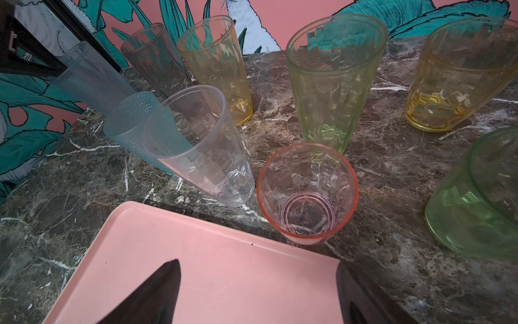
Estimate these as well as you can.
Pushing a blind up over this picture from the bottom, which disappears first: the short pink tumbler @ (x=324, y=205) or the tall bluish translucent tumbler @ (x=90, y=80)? The short pink tumbler
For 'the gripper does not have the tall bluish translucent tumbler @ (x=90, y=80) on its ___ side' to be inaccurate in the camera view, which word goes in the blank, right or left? Left
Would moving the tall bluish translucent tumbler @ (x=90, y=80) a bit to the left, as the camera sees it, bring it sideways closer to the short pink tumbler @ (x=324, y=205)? No
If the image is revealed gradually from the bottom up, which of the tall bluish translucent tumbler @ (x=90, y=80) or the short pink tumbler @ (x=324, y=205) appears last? The tall bluish translucent tumbler
